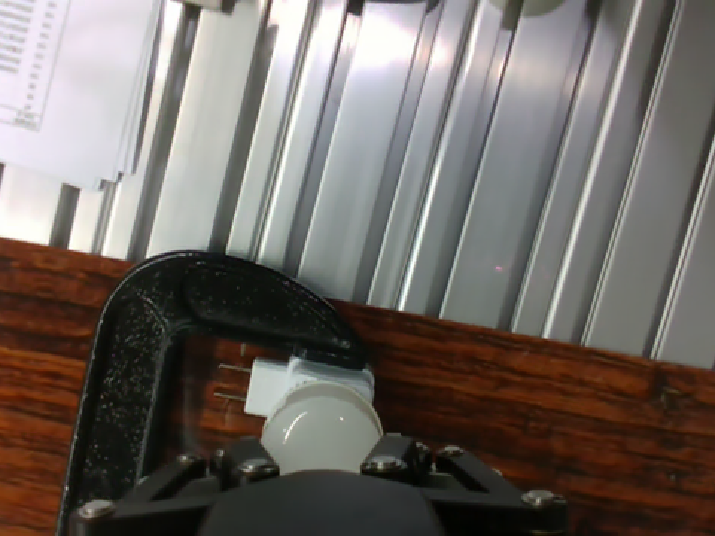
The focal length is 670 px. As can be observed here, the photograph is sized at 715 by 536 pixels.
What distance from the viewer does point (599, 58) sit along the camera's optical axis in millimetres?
355

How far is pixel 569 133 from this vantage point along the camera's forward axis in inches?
14.09

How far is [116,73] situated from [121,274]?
0.103m

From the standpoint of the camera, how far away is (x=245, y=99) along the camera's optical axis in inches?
13.60

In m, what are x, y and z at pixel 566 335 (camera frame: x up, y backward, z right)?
(-0.036, -0.368, 0.113)

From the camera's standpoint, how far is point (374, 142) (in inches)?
13.85

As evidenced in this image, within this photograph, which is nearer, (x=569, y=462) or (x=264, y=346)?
(x=264, y=346)

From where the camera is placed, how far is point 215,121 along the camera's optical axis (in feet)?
1.134

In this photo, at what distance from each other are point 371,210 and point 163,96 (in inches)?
4.83

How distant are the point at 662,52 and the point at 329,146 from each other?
0.589 ft

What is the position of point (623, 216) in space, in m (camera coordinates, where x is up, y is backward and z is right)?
(0.027, -0.364, 0.141)

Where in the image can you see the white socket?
(298,381)

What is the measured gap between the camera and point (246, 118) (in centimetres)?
34.7

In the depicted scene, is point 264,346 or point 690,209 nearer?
point 264,346

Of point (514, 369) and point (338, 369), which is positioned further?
point (514, 369)

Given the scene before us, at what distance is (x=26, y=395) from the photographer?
35.0cm

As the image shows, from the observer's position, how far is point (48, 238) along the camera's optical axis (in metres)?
0.346

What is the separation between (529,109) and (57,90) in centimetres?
24.3
